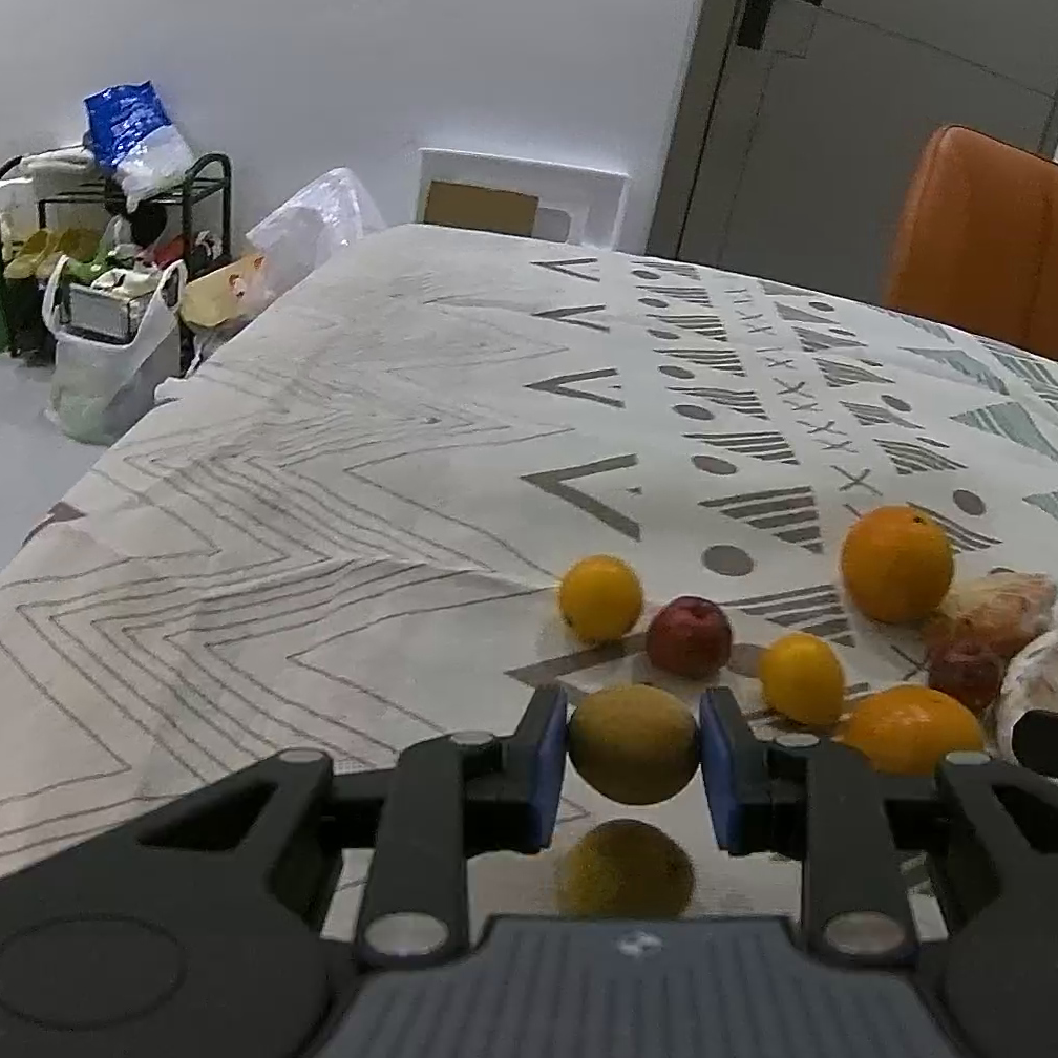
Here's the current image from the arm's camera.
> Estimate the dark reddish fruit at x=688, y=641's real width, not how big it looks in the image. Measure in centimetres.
2.4 cm
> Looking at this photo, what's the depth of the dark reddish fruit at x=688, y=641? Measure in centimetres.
21.8 cm
